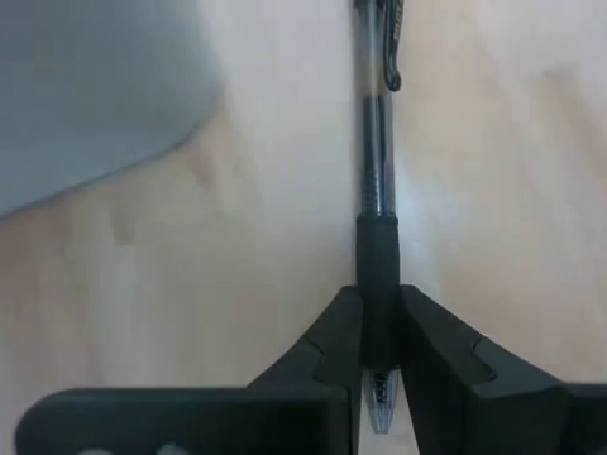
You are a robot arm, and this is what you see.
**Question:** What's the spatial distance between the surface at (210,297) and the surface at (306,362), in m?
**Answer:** 0.061m

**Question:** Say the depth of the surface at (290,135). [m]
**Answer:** 0.125m

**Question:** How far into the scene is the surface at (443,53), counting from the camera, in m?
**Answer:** 0.124m

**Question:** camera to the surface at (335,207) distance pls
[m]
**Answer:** 0.121m

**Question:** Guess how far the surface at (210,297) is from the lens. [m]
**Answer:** 0.121m

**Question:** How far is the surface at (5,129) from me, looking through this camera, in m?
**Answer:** 0.126m

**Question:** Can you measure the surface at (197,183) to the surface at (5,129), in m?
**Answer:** 0.057m

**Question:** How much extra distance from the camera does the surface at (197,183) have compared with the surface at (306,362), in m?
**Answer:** 0.059m

